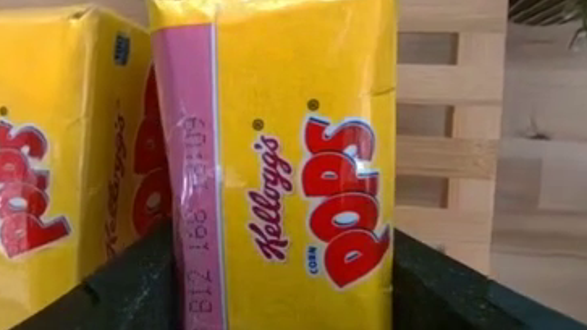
Check the wrist cam and decide if the hand goes up or down to aim at the yellow cereal box seen at (283, 178). Reply in plain English.
In the camera picture, the jaws need to travel toward the yellow cereal box seen at (283, 178) by going up.
